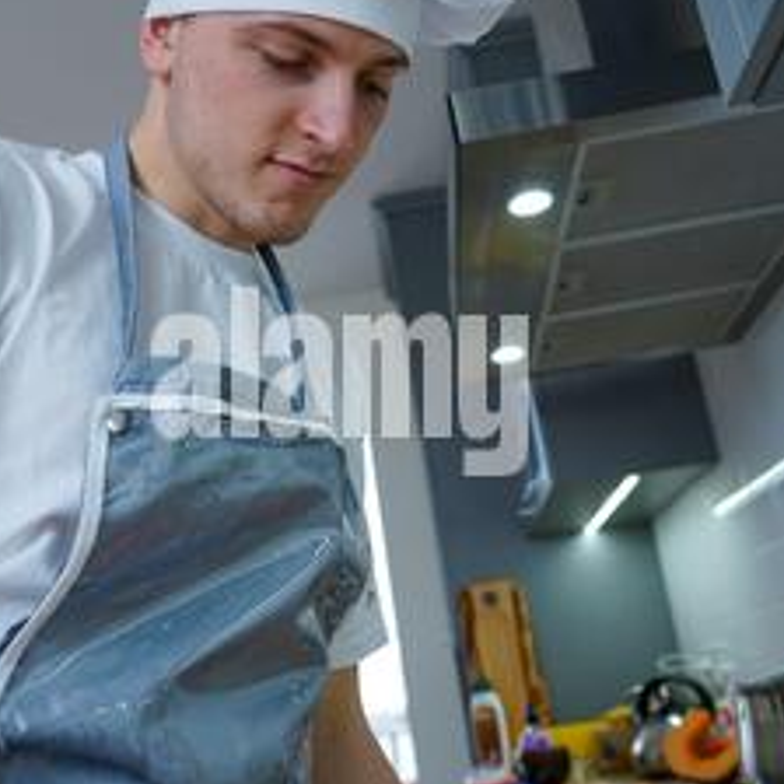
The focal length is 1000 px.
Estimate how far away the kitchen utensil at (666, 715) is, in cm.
177.0
